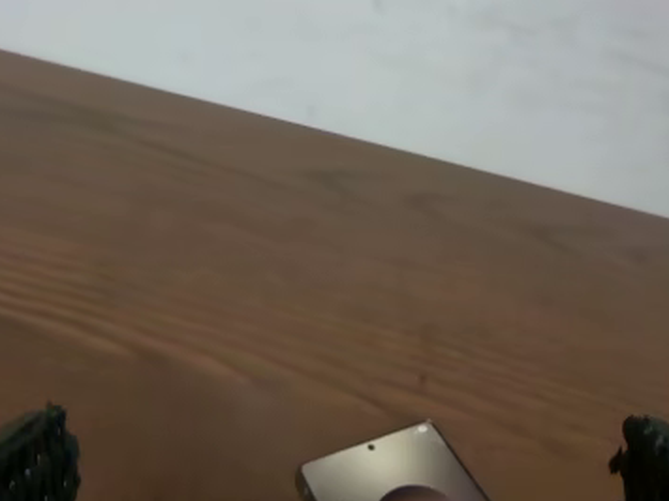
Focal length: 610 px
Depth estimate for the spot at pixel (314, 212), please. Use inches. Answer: approximately 18.9 inches
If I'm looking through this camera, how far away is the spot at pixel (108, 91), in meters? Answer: approximately 0.584 meters
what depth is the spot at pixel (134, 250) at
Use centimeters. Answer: approximately 39.7 centimeters
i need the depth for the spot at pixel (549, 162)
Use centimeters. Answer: approximately 61.2 centimeters
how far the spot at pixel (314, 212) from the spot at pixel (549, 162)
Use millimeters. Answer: approximately 275 millimeters
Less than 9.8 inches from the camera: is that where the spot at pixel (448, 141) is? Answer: no
